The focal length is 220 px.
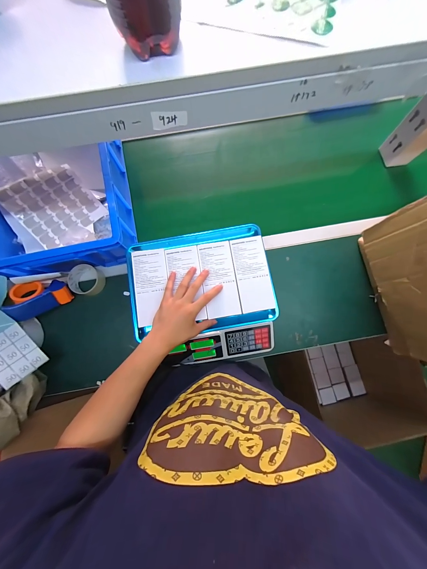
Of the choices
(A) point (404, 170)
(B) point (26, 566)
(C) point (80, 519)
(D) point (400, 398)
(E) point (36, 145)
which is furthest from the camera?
(D) point (400, 398)

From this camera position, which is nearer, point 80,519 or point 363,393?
point 80,519

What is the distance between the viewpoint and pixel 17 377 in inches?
21.25

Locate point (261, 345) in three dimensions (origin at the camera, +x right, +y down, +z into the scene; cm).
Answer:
(12.6, 16.1, 58.8)

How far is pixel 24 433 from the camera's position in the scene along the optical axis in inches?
22.22

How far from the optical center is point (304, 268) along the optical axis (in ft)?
2.154

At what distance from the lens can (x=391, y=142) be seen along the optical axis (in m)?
0.693

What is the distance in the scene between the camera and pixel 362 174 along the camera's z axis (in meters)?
0.723

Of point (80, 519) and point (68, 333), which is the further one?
point (68, 333)

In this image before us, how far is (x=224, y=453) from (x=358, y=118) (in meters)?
1.050

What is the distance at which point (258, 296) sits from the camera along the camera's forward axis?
18.64 inches

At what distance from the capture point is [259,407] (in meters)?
0.341

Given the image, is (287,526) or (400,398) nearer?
(287,526)

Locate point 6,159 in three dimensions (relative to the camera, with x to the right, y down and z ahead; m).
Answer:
(-0.549, -0.332, 0.592)

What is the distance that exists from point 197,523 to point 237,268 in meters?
0.385

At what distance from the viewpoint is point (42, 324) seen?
64.3cm

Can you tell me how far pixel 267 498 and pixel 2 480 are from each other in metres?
0.295

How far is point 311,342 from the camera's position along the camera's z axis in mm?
622

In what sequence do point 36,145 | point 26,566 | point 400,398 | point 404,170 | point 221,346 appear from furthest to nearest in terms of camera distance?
point 400,398 > point 404,170 > point 36,145 > point 221,346 > point 26,566

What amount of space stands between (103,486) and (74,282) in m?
0.553

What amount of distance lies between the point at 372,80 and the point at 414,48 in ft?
0.118

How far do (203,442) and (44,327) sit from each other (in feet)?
2.039

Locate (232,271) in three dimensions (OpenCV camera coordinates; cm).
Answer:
(4.2, -2.7, 48.1)
